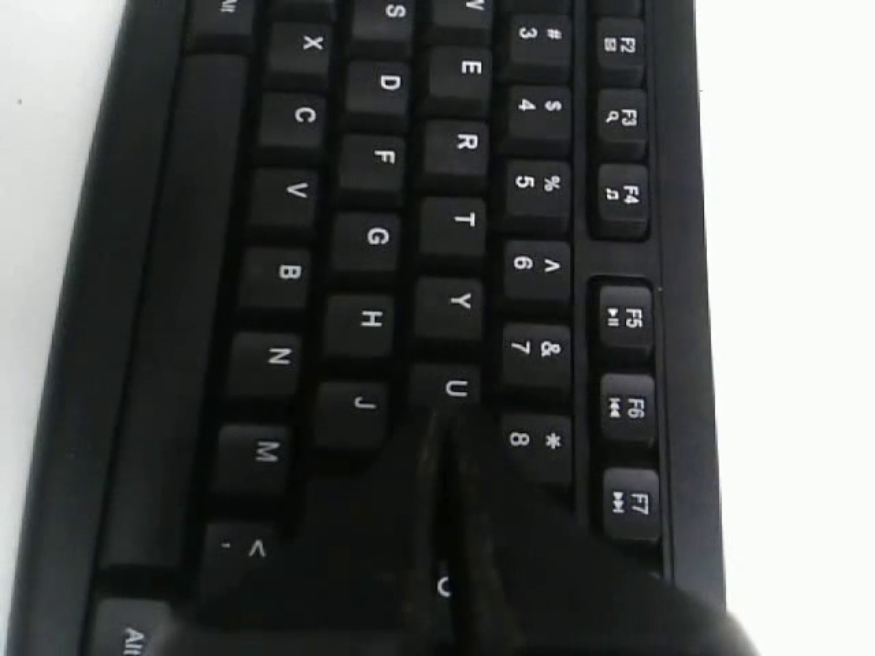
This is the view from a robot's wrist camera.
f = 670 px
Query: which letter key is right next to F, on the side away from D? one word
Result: G
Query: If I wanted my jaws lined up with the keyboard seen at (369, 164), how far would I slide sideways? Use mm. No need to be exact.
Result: left by 16 mm
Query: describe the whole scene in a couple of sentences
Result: A black keyboard with white lettering lies on a plain white surface, turned so its rows run up and down the image. Dark gripper fingers reach in from the bottom edge and cover some of the keys. Part of the function row, with media icons, is visible on the right side.
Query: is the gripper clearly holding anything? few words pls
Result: No, nothing visibly held
